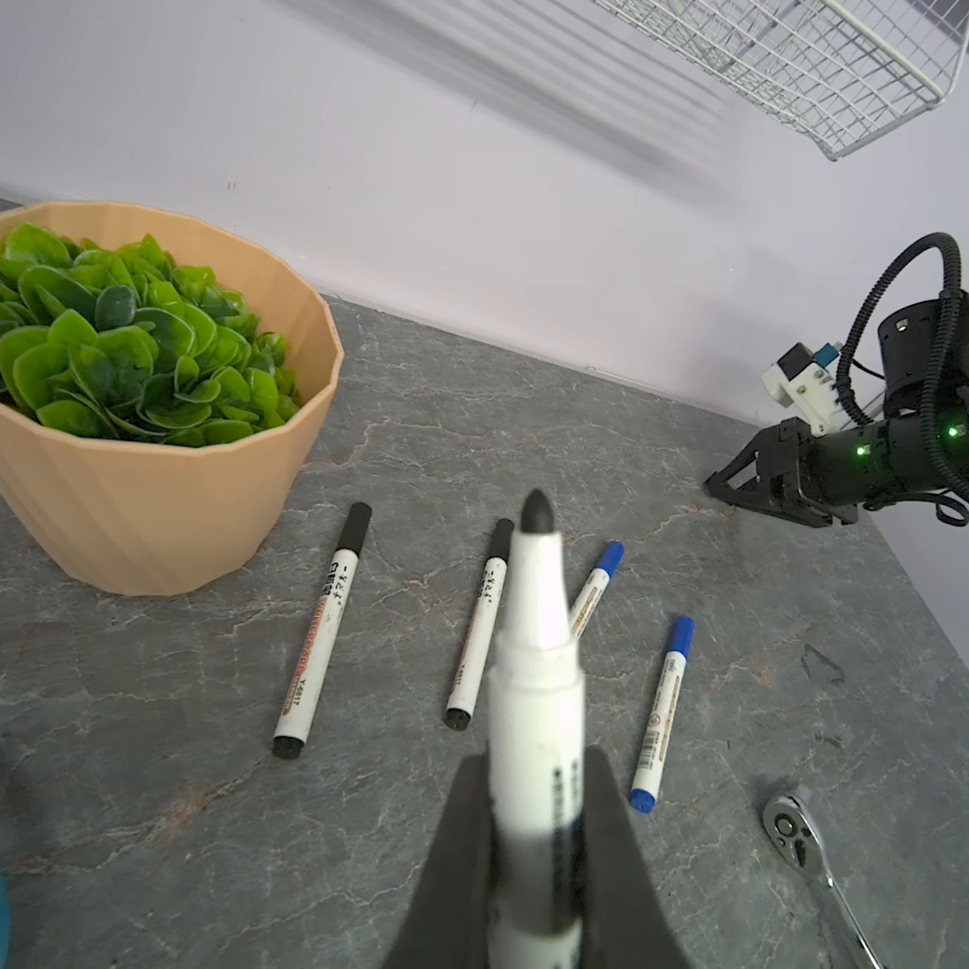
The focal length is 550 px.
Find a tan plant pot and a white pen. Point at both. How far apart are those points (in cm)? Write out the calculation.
Tan plant pot: pixel (146, 519), depth ≈ 20.3 cm
White pen: pixel (308, 681), depth ≈ 26.0 cm
Offset across the image ≈ 8.5 cm
Depth offset = 26.0 − 20.3 = 5.7 cm
Straight-line distance = √(offset across the image² + depth offset²) = √(8.5² + 5.7²) = 10.2 cm
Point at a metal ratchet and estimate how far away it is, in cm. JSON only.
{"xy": [786, 822], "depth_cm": 32.7}
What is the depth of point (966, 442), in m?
0.355
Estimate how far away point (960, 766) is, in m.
0.459
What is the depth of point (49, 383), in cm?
18.0
